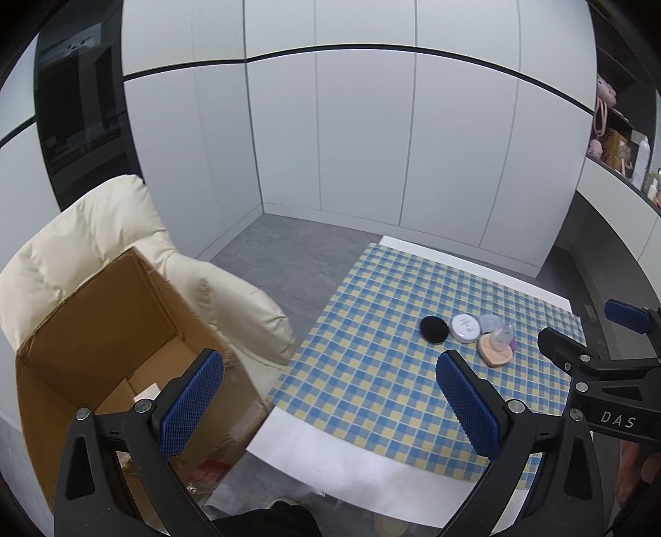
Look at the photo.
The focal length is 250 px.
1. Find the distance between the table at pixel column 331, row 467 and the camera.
About 10.0 inches
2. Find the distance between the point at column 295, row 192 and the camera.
About 57.5 inches
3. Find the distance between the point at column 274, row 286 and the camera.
About 45.3 inches
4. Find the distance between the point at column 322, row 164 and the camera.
About 50.2 inches
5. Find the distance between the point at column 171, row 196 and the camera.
About 36.5 inches
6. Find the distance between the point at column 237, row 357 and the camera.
About 8.1 inches
